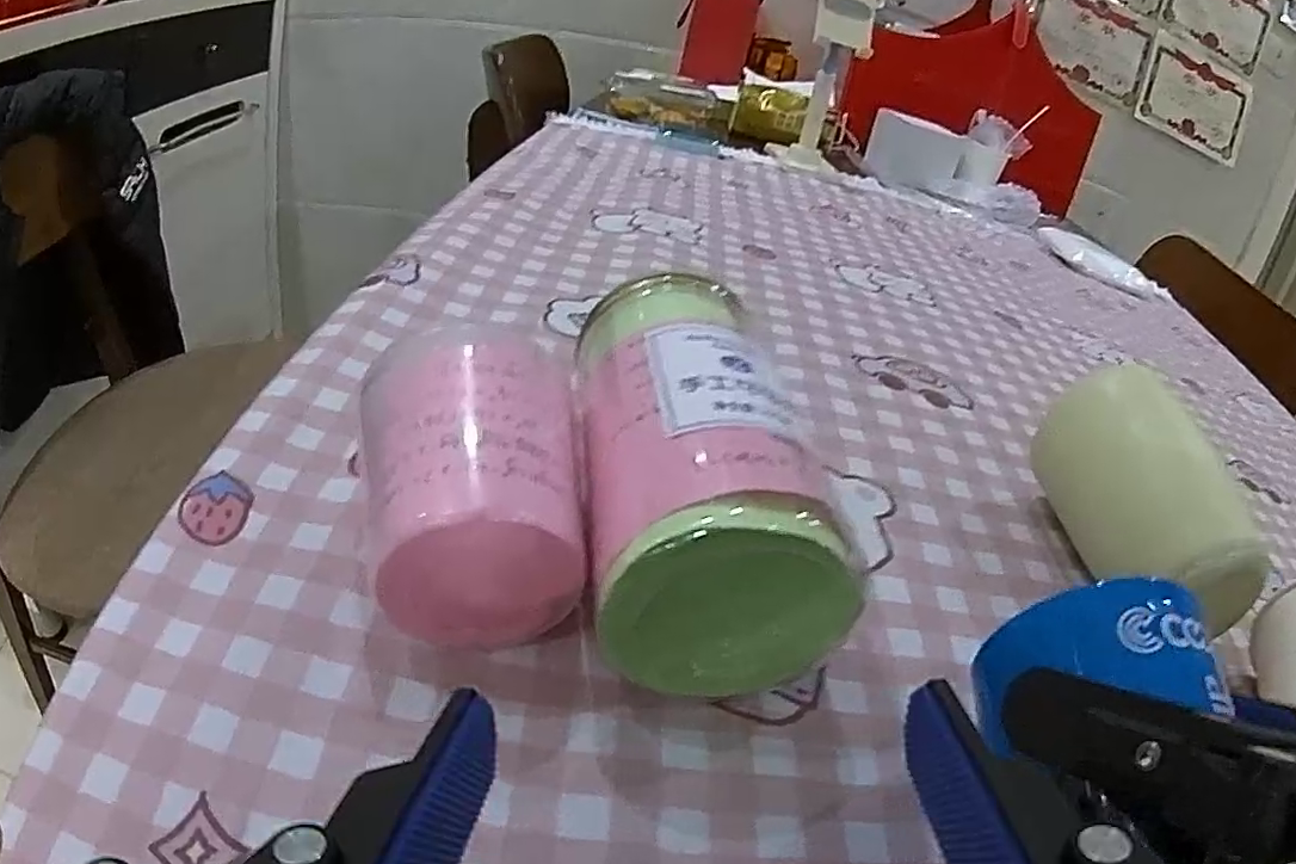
1. If the blue tin cup at (1131, 634) tows the green lid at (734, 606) behind it, which way is the pair heading in the image, right or left? Format: JSON
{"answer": "right"}
2. Suppose you stand behind the camera facing the same way. Which shoulder, right or left, is the blue tin cup at (1131, 634) farther from? Format: JSON
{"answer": "left"}
3. For a loop over y counting up from 0 in top-left-origin pixel coordinates, which is reached first, the green lid or the pink cup at (468, 450)? Format: JSON
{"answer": "the pink cup"}
4. A curtain is lowered over the photo from its top edge. Which of the pink cup at (468, 450) or the blue tin cup at (1131, 634) gets covered first? Format: JSON
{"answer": "the pink cup"}
